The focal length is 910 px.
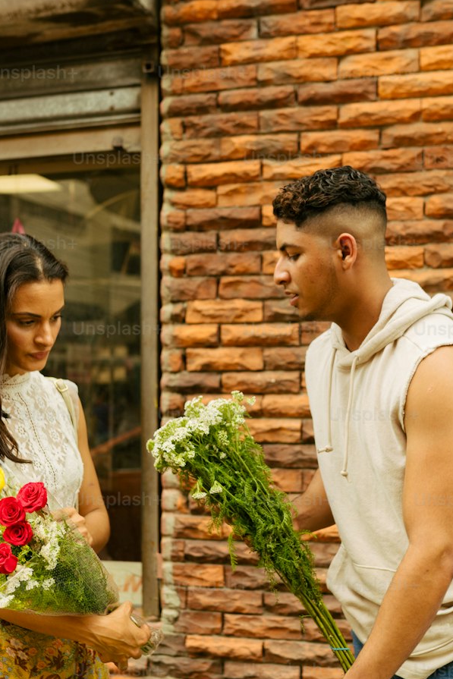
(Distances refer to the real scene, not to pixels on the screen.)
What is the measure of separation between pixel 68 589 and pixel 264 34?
2.74 metres

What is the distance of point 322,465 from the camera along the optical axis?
257cm

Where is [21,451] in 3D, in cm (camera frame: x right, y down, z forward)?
(-60, 33, 266)

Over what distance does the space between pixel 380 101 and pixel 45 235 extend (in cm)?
184

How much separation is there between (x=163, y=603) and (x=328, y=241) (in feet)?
7.53

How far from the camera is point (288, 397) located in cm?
394

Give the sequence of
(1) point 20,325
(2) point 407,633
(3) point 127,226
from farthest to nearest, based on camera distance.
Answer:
(3) point 127,226 > (1) point 20,325 > (2) point 407,633

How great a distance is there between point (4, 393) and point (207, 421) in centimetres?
70

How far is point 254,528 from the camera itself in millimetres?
2374

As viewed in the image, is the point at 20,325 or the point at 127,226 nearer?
the point at 20,325

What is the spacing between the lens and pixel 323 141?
393 cm

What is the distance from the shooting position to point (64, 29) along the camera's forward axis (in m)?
4.32

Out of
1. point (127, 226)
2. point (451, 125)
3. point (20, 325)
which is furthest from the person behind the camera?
point (127, 226)

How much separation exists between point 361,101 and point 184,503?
191 cm

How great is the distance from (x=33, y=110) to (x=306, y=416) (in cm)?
203

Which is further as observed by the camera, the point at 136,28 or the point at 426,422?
the point at 136,28

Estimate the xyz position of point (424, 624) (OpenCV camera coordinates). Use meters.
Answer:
(0.46, 0.66, 2.09)

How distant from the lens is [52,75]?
4472mm

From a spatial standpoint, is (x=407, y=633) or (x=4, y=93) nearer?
(x=407, y=633)

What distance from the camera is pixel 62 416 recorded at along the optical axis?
2.90 m

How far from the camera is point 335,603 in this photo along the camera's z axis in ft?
12.2

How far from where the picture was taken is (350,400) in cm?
242

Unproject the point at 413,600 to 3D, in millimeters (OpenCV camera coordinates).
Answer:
(430, 598, 2057)
